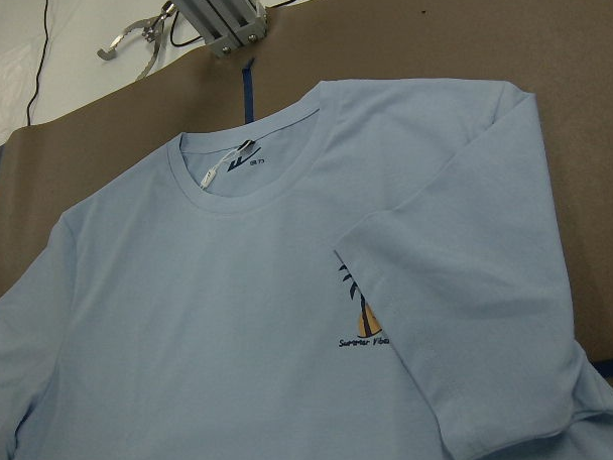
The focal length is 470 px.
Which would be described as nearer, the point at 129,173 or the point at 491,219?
the point at 491,219

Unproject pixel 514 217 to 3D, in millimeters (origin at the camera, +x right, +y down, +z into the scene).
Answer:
(141, -9, 315)

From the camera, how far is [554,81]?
0.346 m

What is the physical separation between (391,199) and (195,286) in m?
0.191

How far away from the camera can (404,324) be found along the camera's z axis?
0.323m

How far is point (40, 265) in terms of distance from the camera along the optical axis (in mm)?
524

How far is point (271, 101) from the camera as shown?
462mm

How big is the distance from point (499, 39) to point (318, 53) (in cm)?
16.8

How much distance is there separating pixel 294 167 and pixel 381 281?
0.456 ft

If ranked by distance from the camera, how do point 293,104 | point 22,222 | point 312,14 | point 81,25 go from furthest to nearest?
point 81,25
point 22,222
point 312,14
point 293,104

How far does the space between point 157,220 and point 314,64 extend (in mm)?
219

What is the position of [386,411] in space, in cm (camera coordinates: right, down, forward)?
(5.4, 12.1, 31.2)

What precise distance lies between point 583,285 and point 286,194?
0.237m

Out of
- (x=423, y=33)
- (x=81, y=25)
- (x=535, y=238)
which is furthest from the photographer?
(x=81, y=25)

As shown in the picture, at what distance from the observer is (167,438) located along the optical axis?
0.377 meters

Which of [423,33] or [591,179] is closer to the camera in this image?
[591,179]

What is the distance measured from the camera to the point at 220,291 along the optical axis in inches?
15.99

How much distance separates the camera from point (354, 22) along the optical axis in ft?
1.483

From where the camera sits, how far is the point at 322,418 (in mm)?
329

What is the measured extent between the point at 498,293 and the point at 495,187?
7.7cm

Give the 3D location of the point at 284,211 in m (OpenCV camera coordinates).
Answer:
(-0.019, -0.016, 0.407)

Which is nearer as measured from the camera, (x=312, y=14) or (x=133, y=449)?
(x=133, y=449)

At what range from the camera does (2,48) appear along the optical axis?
1.007 metres
